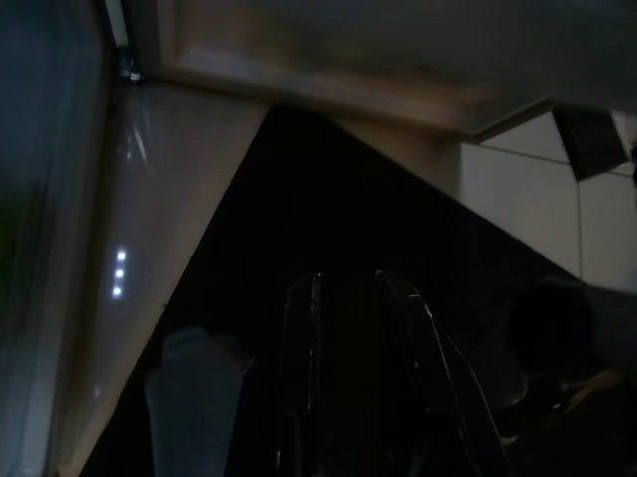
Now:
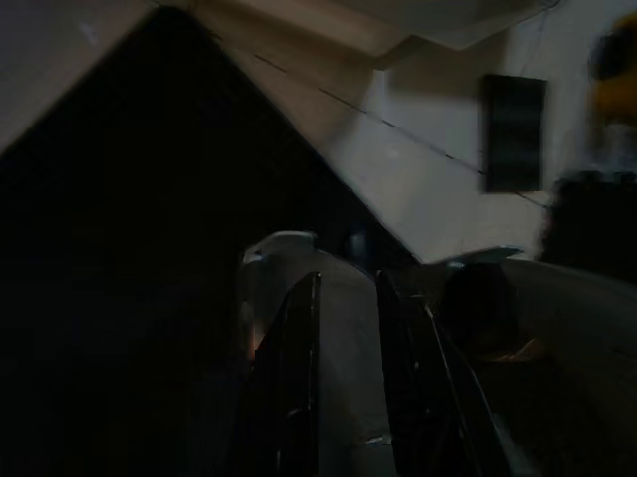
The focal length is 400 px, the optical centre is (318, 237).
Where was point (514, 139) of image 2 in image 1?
[583, 122]
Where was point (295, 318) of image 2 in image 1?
on the gripper
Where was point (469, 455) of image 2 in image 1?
on the gripper
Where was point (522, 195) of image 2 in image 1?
[605, 170]
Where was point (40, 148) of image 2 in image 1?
[198, 261]
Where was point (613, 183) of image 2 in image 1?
out of view
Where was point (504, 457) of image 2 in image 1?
on the gripper
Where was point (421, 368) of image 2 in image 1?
on the gripper
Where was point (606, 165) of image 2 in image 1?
out of view
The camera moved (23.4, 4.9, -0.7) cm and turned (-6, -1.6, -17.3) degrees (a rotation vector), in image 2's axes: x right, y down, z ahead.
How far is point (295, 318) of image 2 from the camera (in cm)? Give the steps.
In image 1: it moves with the camera, so can't triangulate
Estimated depth ~ 8.8 cm
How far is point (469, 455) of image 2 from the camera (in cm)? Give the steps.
In image 1: it moves with the camera, so can't triangulate
Estimated depth ~ 6.2 cm
